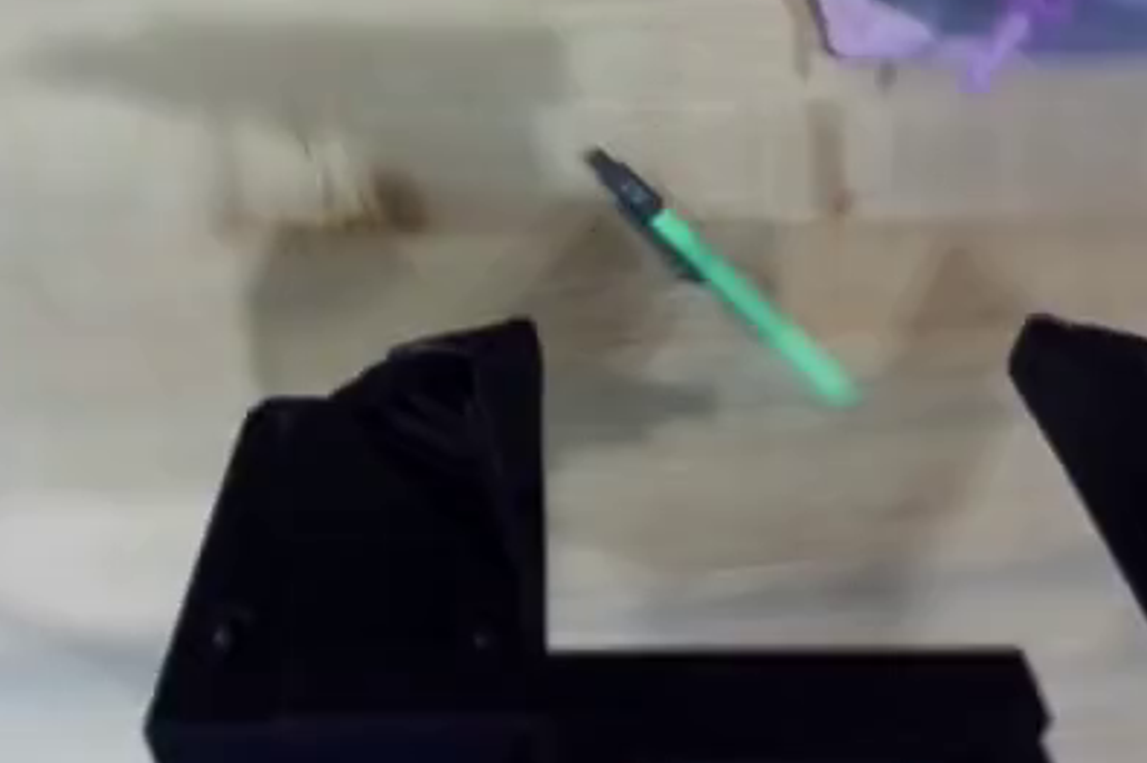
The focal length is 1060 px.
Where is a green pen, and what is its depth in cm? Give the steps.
Position in the image: (724, 288)
Opposite edges: (584, 155), (847, 401)
Span in the image = √((847 − 584)² + (401 − 155)²) = 360 px
True span ≈ 14.3 cm
Distance from the camera = focal length × true span / span in the image = 1060 × 14.3 / 360 = 42.1 cm
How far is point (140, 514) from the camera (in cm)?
36.1
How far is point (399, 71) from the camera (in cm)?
37.0
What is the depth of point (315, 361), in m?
0.372
